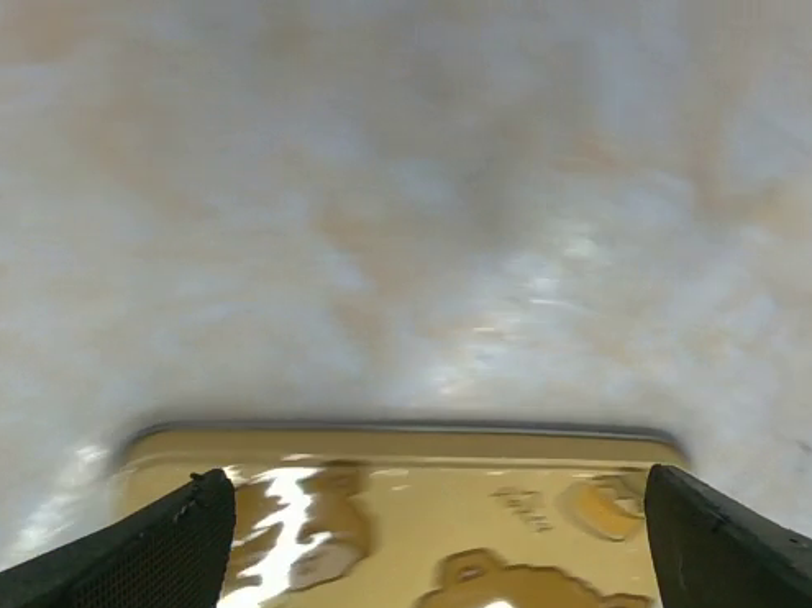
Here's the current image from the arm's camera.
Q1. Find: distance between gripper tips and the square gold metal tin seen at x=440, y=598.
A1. 10.5 cm

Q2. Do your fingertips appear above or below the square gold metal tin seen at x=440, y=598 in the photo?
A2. above

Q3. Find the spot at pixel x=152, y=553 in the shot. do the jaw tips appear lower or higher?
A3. higher

